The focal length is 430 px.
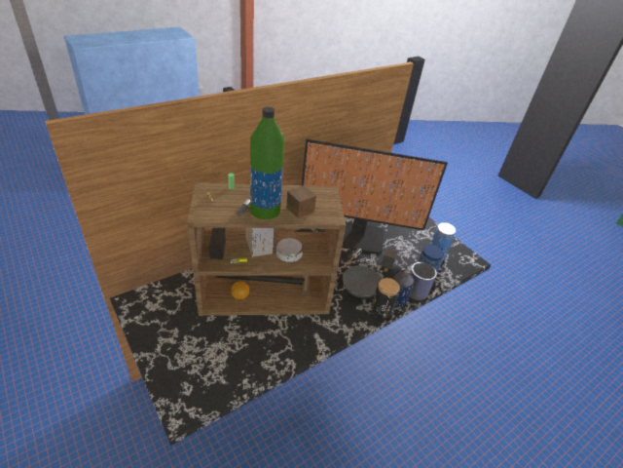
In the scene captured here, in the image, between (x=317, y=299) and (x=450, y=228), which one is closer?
(x=317, y=299)

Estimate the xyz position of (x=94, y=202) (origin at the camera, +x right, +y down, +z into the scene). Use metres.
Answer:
(-0.683, -0.100, 1.349)

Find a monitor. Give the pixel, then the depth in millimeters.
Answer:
(374,188), 1647 millimeters

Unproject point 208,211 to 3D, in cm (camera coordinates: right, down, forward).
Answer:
(-29.3, -6.5, 122.1)

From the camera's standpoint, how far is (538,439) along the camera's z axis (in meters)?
1.960

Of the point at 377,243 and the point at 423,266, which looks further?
the point at 377,243

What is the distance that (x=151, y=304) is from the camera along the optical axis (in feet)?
4.762

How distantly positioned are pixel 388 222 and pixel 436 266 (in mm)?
270

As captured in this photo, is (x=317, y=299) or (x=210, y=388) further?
(x=317, y=299)

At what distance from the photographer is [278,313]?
4.813 ft

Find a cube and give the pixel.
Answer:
(301, 201)

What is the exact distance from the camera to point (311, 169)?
163.5 centimetres

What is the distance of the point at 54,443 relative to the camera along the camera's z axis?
1.751 m

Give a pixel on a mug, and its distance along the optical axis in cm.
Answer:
(420, 284), 153.1 cm

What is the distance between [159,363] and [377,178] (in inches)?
38.67

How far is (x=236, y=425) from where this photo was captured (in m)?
1.876

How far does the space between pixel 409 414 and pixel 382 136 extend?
1295 mm

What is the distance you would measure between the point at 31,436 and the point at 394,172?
1815 millimetres

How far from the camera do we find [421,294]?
156.5 cm

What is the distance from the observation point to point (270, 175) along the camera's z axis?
112.2cm
